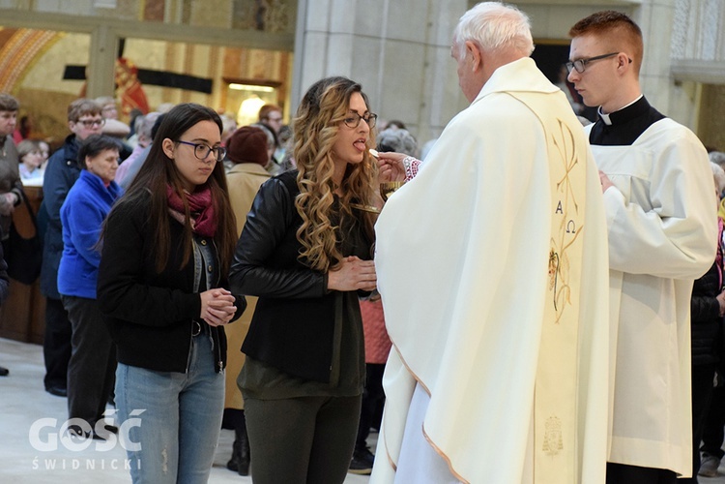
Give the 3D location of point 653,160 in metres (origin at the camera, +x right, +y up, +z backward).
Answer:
(1.01, 0.28, -3.76)

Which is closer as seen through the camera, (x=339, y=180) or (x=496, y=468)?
(x=496, y=468)

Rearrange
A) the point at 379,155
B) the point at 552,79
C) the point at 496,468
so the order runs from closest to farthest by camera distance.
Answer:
the point at 496,468 → the point at 379,155 → the point at 552,79

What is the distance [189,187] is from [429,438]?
4.90ft

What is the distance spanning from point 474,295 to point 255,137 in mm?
3503

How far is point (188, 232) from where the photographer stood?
3908 mm

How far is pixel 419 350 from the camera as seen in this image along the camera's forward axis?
10.4ft

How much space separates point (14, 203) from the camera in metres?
8.37

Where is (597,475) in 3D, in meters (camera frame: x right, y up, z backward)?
(0.71, -0.70, -3.26)

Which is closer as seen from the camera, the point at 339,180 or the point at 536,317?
the point at 536,317

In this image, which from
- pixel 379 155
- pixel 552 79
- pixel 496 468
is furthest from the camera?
pixel 552 79

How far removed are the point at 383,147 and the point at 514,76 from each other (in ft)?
11.5

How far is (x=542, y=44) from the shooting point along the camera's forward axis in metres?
12.7

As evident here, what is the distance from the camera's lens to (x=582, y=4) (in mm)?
12672

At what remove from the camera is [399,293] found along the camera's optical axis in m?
3.18

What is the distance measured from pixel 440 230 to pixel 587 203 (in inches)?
20.7

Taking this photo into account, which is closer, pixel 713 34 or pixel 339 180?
pixel 339 180

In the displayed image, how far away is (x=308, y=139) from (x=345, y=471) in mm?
1167

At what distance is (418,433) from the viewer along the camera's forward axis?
3205 millimetres

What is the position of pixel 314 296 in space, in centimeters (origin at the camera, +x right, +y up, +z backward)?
(-16, -19, -370)

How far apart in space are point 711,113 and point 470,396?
11.3m

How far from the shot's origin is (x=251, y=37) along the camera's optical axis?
1355cm

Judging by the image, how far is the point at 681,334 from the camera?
3875 mm
